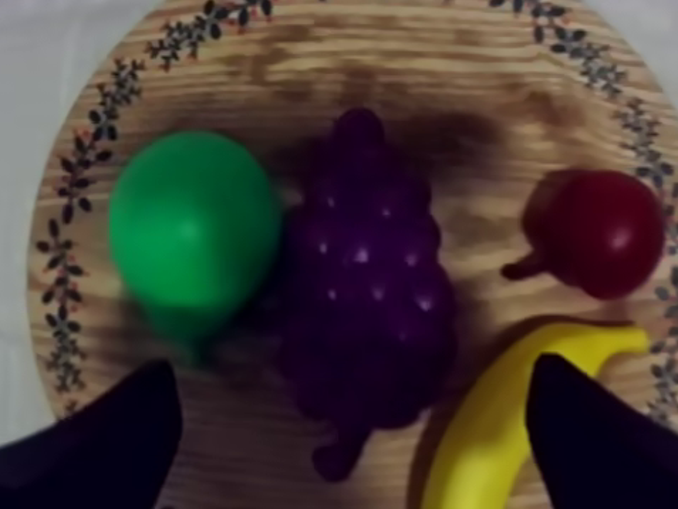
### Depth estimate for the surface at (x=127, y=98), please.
Approximately 0.22 m

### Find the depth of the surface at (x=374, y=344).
Approximately 0.17 m

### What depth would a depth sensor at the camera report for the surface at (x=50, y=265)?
Approximately 0.22 m

